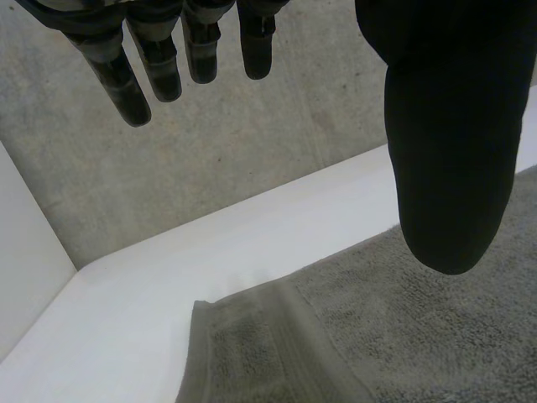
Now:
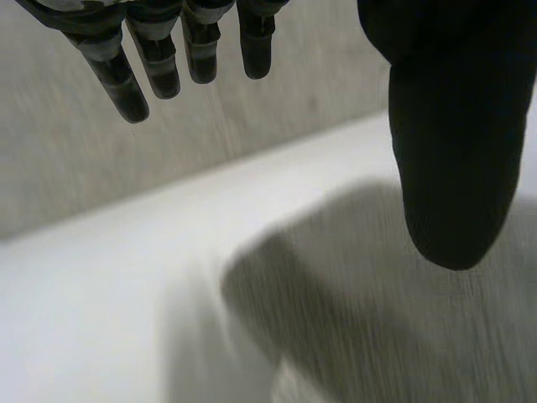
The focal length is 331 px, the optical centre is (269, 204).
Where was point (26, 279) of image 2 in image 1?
[156, 277]
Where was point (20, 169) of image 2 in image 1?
[136, 181]
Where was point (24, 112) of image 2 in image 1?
[141, 130]
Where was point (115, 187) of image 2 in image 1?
[214, 196]
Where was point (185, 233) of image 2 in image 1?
[300, 233]
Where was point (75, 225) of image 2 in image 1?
[183, 231]
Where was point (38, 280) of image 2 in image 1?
[167, 277]
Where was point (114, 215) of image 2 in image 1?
[218, 221]
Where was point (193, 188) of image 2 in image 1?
[289, 193]
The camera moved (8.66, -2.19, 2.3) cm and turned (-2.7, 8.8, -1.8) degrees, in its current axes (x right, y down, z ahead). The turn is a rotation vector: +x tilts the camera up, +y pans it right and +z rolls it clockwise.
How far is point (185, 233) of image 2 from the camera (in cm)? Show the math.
In image 1: (300, 233)
Lens distortion: small
With the camera's turn undone = (300, 233) rotated by (2.7, -8.8, 1.8) degrees = (248, 217)
Shift in x = 248 - 185 = 63 px
Pixels from centre = 248 - 269 = -21 px
Depth = (focal length · move right - pixels from centre · move ahead) / shift = (331 · 8.66 - (-21) · 2.3) / 63 = (2866.46 - (-48.3)) / 63 = 2914.76 / 63 = 46.3 cm
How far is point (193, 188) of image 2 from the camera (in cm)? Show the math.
In image 1: (289, 193)
Lens distortion: small
With the camera's turn undone = (289, 193) rotated by (2.7, -8.8, 1.8) degrees = (239, 177)
Shift in x = 239 - 193 = 46 px
Pixels from centre = 239 - 269 = -30 px
Depth = (focal length · move right - pixels from centre · move ahead) / shift = (331 · 8.66 - (-30) · 2.3) / 46 = (2866.46 - (-69)) / 46 = 2935.46 / 46 = 63.8 cm
